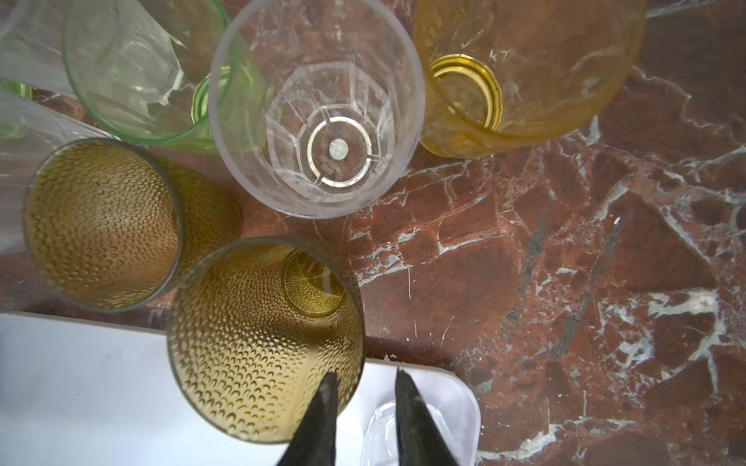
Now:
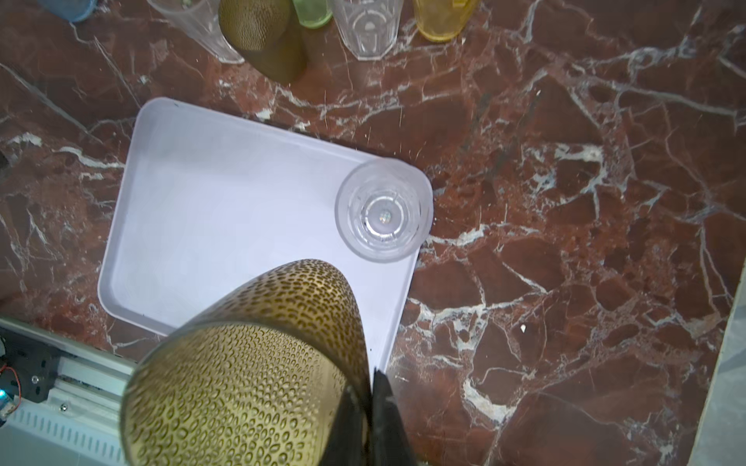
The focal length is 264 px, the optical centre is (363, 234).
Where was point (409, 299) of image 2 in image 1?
out of view
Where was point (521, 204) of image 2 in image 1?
[606, 387]
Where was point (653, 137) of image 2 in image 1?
out of view
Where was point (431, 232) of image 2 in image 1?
[479, 446]
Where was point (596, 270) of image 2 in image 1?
[718, 463]
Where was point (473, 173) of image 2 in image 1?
[531, 353]
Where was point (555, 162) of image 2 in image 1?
[649, 321]
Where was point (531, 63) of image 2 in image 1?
[602, 176]
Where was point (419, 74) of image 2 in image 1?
[429, 212]
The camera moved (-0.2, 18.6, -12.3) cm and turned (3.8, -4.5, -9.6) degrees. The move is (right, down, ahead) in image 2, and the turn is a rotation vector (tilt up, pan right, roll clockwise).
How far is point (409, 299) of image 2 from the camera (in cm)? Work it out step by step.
Match in image 1: out of view, so can't triangulate
Estimated depth ≈ 31.4 cm
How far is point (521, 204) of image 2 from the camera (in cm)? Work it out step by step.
Match in image 1: (606, 387)
Lens distortion: small, but non-square pixels can throw off triangulation
Estimated depth ≈ 30.1 cm
